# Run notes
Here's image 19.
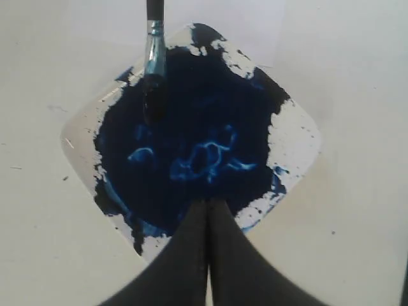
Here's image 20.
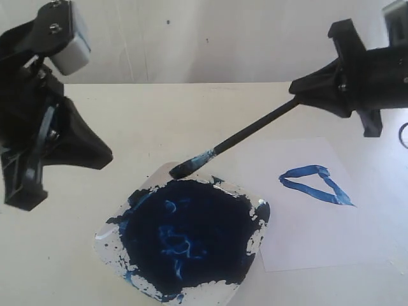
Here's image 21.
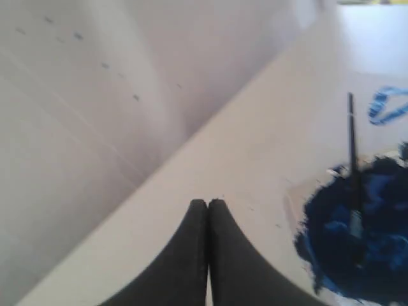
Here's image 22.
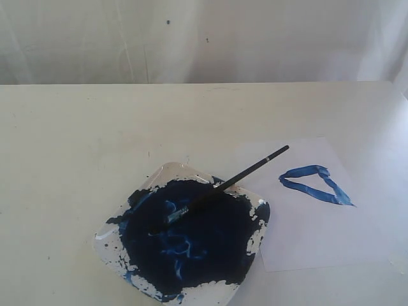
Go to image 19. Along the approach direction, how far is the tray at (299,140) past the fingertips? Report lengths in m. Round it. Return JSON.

{"result_m": 0.22}

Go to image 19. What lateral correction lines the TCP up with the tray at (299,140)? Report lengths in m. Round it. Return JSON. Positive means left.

{"left_m": -0.11}

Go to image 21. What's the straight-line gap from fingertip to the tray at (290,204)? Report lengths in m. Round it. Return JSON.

{"result_m": 0.44}

